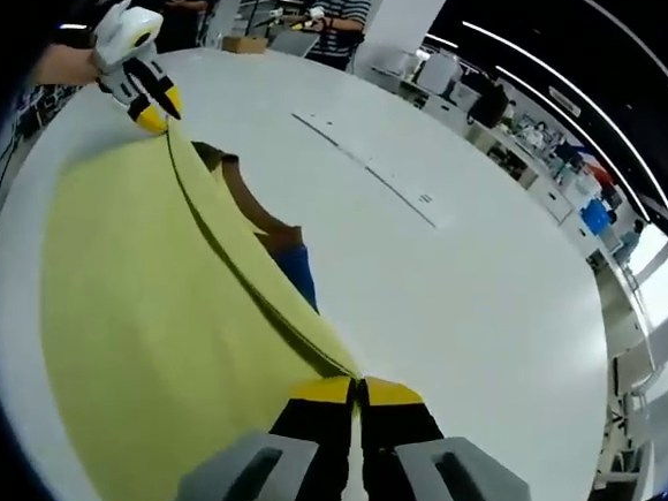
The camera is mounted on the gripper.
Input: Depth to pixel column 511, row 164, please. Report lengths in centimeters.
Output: 316.9 cm.
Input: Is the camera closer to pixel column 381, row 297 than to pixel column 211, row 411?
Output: No.
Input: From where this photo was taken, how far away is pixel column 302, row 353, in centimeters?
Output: 12.4 cm.
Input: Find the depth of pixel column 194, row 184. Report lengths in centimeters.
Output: 17.1 cm.
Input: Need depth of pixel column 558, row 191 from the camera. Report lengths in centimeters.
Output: 126.4 cm.
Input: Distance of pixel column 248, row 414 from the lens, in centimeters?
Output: 9.4 cm.
